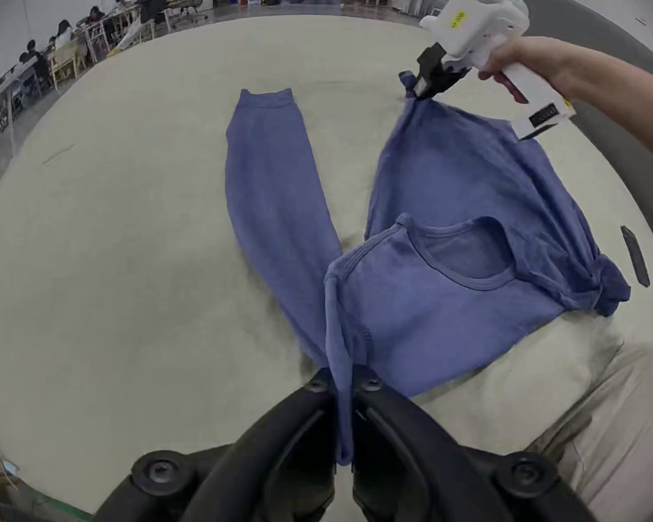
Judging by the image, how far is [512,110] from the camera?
19.15 inches

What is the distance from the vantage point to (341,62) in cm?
47.8

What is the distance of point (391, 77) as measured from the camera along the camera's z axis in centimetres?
47.7

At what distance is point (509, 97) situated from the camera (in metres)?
0.516

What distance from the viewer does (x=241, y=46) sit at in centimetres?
49.3
